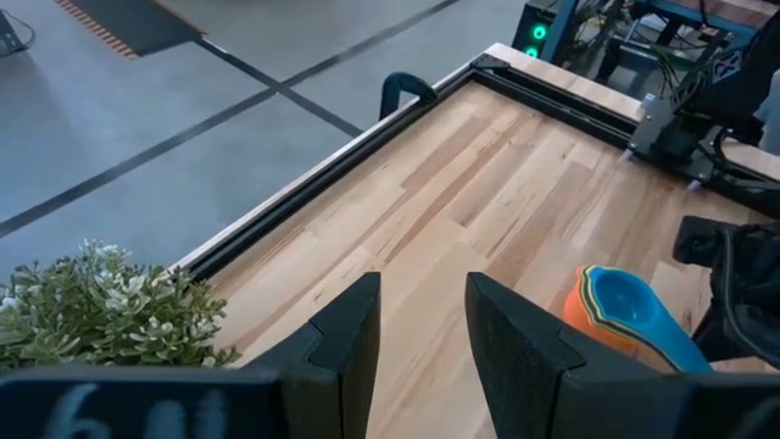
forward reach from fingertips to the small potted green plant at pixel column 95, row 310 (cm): 7.3
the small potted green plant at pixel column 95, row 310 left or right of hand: left
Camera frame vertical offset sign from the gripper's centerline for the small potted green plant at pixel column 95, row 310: down
